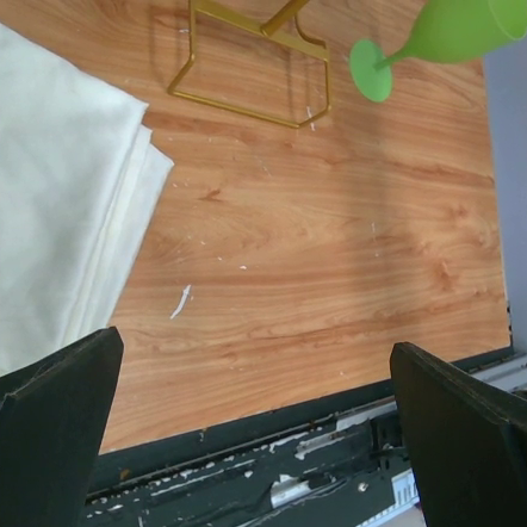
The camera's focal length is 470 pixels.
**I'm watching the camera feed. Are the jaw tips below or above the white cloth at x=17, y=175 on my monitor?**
The jaw tips appear below the white cloth at x=17, y=175 in the image.

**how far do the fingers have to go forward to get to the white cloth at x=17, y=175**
About 17.7 centimeters, forward only.

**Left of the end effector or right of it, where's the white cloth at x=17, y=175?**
Left, as far as I can tell.

